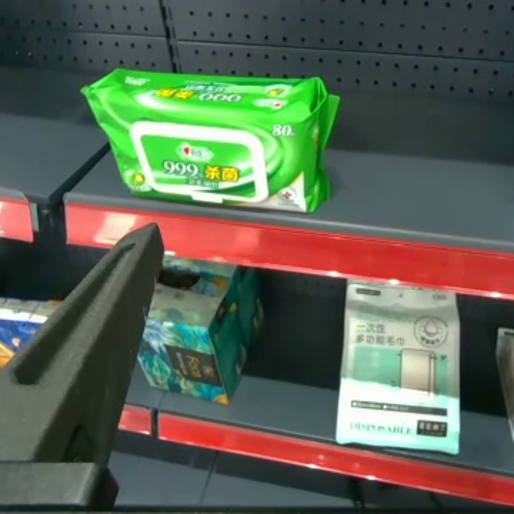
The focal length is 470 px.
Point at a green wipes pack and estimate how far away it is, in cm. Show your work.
Position in the image: (217, 137)
Opposite edges: (108, 134), (325, 145)
Apparent span = √((325 − 108)² + (145 − 134)²) = 217 px
Real span ≈ 18.9 cm
Depth = focal length × real span / apparent span = 470 × 18.9 / 217 = 40.9 cm
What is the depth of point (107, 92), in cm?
38.9
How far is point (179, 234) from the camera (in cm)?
44.0
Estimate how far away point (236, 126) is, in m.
0.370
